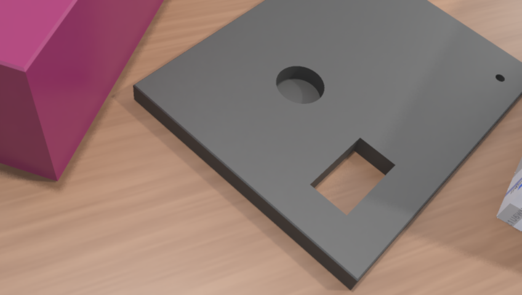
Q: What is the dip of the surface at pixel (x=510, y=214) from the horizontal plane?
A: 90 deg
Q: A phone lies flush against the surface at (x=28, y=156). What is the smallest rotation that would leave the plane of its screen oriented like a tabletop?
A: 90 deg
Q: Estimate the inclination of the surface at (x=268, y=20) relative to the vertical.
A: 90 deg
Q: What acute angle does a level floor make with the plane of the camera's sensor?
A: 35 deg
